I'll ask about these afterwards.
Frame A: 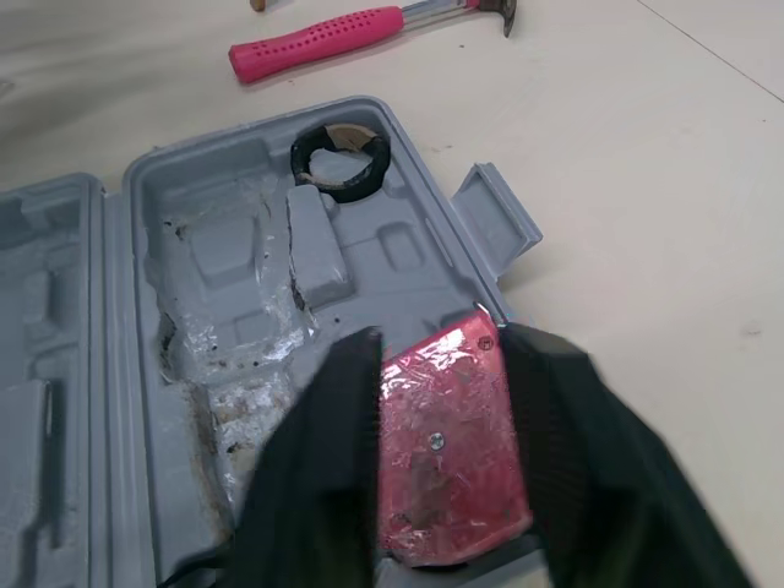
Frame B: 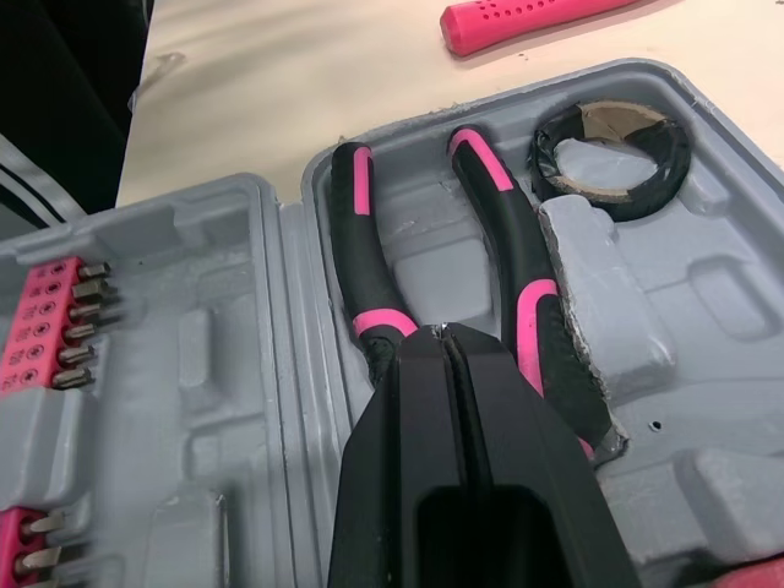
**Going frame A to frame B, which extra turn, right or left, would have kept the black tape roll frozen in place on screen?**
right

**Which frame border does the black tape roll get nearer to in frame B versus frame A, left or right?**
right

